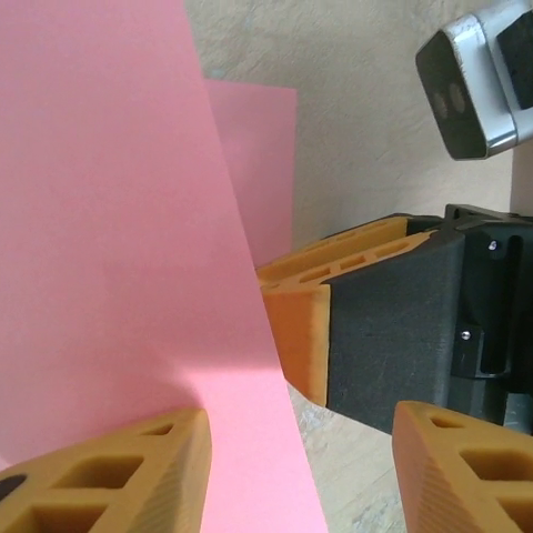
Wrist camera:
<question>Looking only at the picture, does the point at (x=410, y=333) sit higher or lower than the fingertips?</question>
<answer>In the picture, the point at (x=410, y=333) appears higher than the fingertips.</answer>
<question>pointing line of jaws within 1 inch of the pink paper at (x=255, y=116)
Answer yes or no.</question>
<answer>No.</answer>
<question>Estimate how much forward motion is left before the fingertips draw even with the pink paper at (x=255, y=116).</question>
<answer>3.5 inches ahead.</answer>
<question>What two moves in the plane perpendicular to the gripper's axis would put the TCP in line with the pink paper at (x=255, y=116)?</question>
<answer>Go 0.6 inches to the left and 2.0 inches up.</answer>
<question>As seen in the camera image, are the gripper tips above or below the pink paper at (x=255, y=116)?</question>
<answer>The gripper tips appear below the pink paper at (x=255, y=116) in the camera image.</answer>
